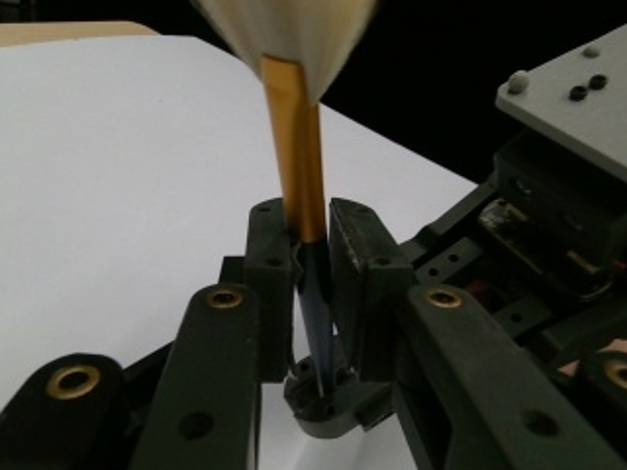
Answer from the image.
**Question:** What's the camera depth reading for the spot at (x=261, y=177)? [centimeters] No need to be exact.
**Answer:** The depth is 33 cm.

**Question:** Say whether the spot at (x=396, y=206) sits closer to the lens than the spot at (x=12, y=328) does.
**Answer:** No

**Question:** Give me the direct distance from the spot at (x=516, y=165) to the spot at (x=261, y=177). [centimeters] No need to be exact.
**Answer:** Looks like 22 cm.

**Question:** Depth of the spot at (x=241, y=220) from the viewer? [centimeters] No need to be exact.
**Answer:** It's roughly 28 cm from the lens.

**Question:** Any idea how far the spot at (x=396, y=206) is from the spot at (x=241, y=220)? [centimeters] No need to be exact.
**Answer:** Close to 16 cm.

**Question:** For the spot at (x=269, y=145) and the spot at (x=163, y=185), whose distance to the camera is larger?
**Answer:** the spot at (x=269, y=145)

